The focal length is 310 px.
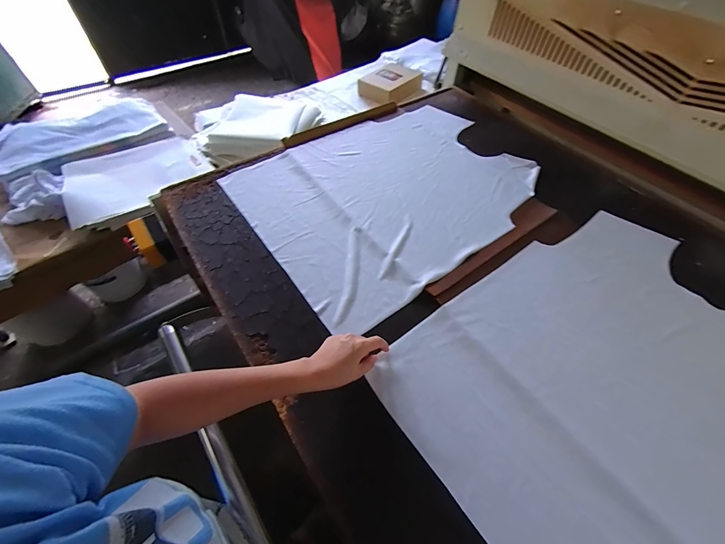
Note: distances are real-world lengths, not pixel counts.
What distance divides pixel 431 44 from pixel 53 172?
1.89 m

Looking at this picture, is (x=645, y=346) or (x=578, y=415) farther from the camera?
(x=645, y=346)

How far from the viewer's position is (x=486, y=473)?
1.467ft

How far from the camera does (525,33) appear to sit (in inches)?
35.95

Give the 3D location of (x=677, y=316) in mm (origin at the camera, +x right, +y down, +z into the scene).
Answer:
(615, 87, 610)

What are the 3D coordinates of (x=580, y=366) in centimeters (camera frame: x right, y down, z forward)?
(37.1, 16.0, 53.0)

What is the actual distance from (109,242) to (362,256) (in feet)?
2.69

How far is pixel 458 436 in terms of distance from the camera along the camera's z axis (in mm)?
477

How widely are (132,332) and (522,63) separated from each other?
1957 mm

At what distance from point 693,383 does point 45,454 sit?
32.58 inches

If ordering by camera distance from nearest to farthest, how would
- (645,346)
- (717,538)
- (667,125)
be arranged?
(717,538) < (645,346) < (667,125)

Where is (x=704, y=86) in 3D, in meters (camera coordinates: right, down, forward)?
(0.749, -0.406, 0.684)

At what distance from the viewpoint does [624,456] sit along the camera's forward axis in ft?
1.54

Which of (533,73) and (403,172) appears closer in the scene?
(403,172)

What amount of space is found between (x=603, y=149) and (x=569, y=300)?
67.9cm

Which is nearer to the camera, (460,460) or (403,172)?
(460,460)

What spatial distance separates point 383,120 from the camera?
988mm

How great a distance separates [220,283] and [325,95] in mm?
1312

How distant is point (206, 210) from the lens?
0.74m

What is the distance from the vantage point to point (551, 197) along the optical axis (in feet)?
2.57

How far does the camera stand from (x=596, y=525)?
42.2cm

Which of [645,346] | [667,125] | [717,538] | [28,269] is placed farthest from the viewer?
[28,269]

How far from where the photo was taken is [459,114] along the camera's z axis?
1.00 metres
